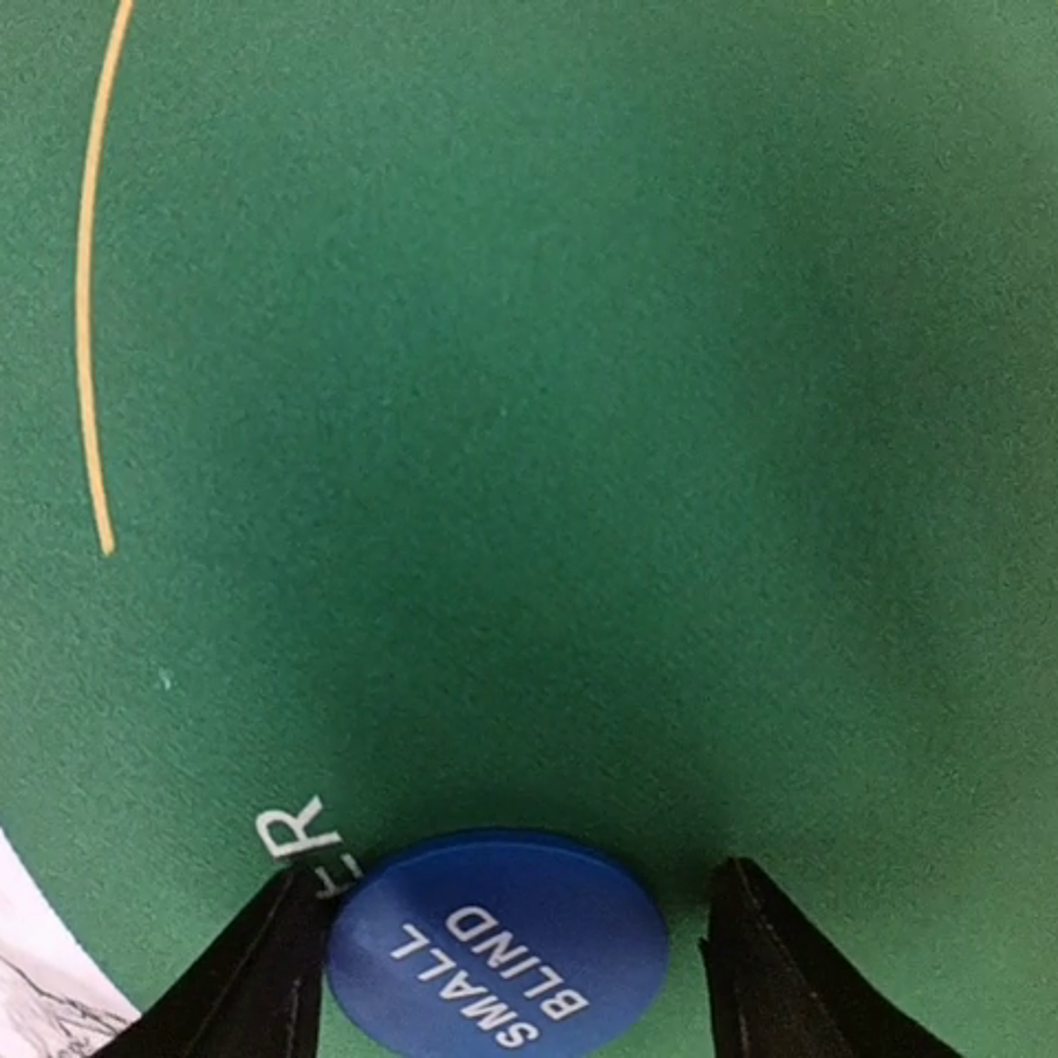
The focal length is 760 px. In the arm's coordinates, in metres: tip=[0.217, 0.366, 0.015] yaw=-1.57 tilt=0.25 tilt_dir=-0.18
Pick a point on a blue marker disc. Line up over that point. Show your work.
Blue marker disc: pixel (486, 942)
Where the gripper would land: (517, 908)
Offset right in the image: about -0.004 m
Offset up in the image: about -0.002 m
Image right, in the arm's axes = (cos(yaw), sin(yaw)) = (cos(-1.57), sin(-1.57)) = (0.001, -1.000)
Image up, in the arm's axes = (-sin(yaw), cos(yaw)) = (1.000, 0.001)
Move = offset right * image right + offset up * image up = -0.004 * (0.001, -1.000) + (-0.002) * (1.000, 0.001) = (-0.002, 0.004) m
Goal = tip + move = (0.217, 0.366) + (-0.002, 0.004) = (0.215, 0.370) m
Distance to move = sqrt((-0.002)^2 + 0.004^2) = 0.004 m
Already lined up (within 0.02 m)? 0.004 < 0.02, so yes
